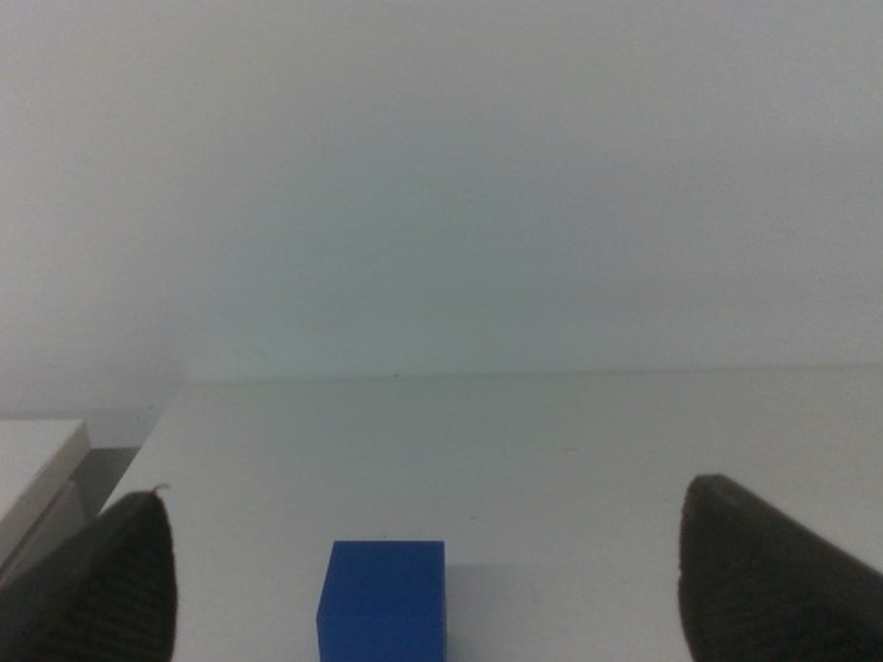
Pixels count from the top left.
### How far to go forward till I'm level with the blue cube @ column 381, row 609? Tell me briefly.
17.7 cm forward.

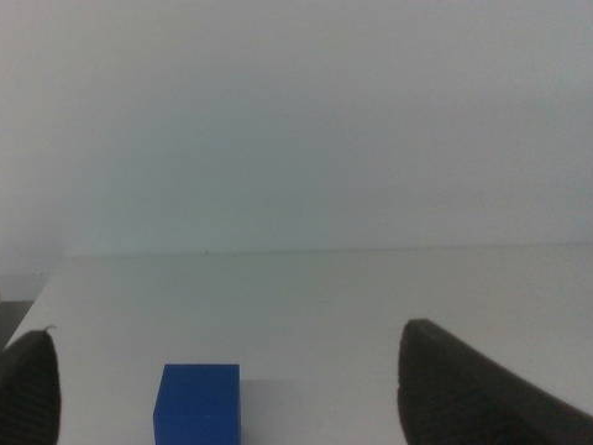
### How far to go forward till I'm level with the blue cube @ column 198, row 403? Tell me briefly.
18.1 cm forward.

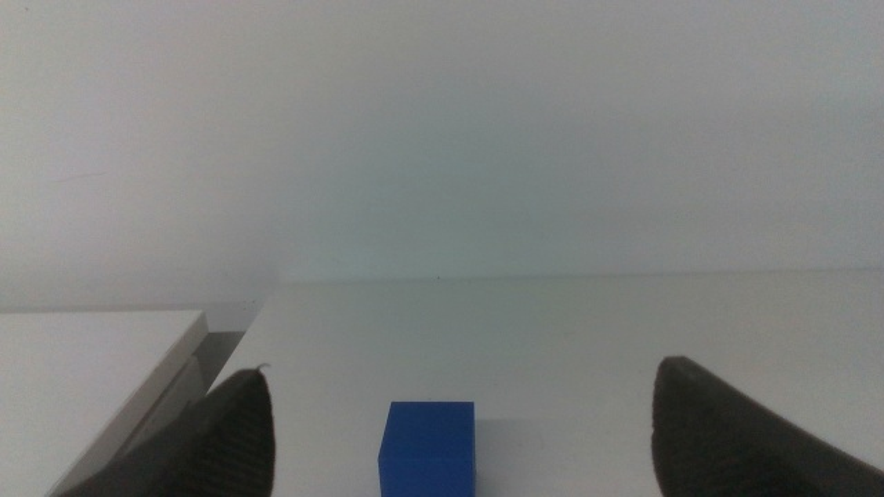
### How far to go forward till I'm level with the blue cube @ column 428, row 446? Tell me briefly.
18.1 cm forward.

